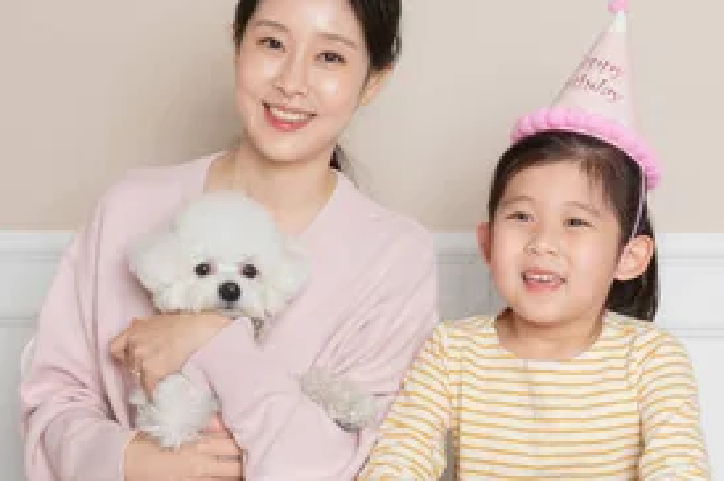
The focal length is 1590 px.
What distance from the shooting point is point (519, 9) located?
266 centimetres

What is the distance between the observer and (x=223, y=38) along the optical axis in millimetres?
2761

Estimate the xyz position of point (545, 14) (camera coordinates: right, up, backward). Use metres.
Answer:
(0.31, 0.38, -2.65)

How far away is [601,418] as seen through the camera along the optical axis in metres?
1.86

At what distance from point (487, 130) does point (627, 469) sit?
95cm

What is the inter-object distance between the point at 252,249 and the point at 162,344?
163 mm

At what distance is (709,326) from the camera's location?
2645mm

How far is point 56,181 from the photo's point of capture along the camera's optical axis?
284 centimetres

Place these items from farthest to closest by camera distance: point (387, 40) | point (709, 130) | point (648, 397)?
point (709, 130) > point (387, 40) > point (648, 397)

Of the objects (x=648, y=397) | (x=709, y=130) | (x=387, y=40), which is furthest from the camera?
(x=709, y=130)

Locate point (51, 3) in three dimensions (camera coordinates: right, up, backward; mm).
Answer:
(-547, 417, -2809)

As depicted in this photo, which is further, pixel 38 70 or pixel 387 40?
pixel 38 70

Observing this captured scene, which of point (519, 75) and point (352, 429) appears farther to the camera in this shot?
point (519, 75)

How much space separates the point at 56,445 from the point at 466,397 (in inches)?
21.4

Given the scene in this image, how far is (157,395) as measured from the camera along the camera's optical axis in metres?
1.98

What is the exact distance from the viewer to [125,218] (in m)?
2.19

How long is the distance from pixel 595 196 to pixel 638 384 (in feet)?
0.75

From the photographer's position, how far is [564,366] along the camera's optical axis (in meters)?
1.89

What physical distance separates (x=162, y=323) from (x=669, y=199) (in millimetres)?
1003

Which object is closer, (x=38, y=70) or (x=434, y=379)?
(x=434, y=379)

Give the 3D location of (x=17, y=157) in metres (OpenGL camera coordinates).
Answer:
(-0.62, 0.15, -2.85)

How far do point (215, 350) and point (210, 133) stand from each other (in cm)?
88

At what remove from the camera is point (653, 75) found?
8.65 ft
